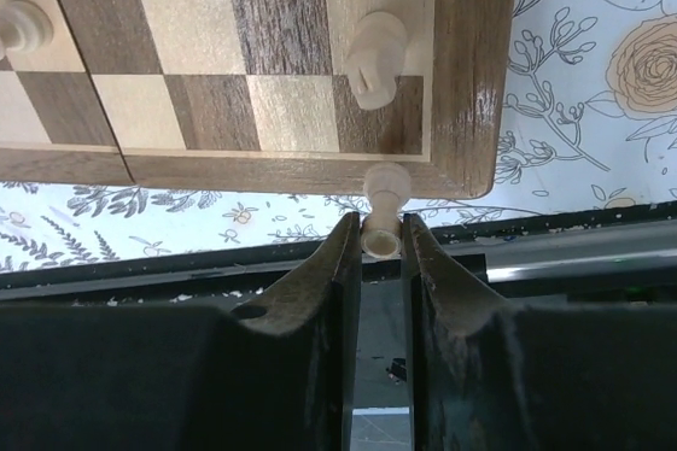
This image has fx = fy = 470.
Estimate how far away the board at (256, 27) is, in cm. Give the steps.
Physical span ≈ 14.7 cm
Opposite edges: (58, 21), (507, 36)
Span in the image = √((507 - 58)² + (36 - 21)²) = 449 px
Depth = focal length · physical span / span in the image = 470 · 14.7 / 449 = 15.4 cm
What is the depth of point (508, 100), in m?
0.183
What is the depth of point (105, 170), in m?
0.191
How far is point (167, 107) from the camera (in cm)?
17.1
